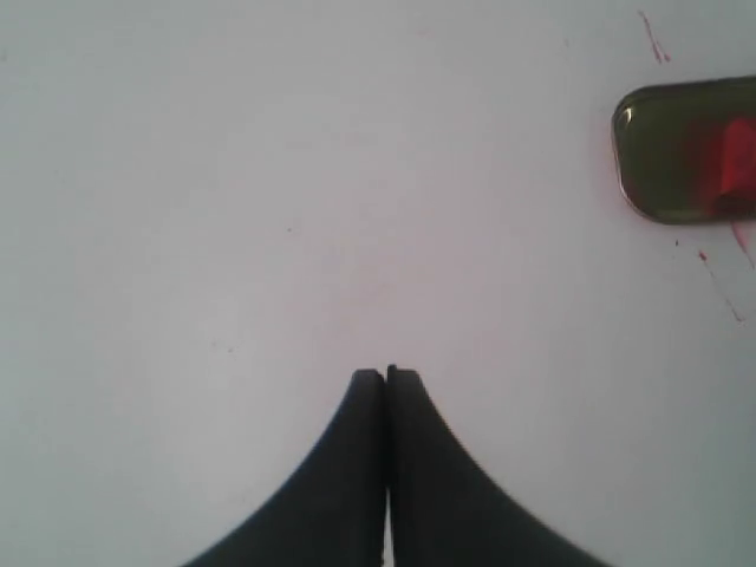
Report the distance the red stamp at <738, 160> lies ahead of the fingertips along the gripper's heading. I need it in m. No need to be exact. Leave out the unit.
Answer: 0.23
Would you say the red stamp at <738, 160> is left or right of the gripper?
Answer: right
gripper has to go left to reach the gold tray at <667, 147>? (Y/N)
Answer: N
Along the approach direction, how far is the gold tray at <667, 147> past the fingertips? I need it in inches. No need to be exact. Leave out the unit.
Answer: 9
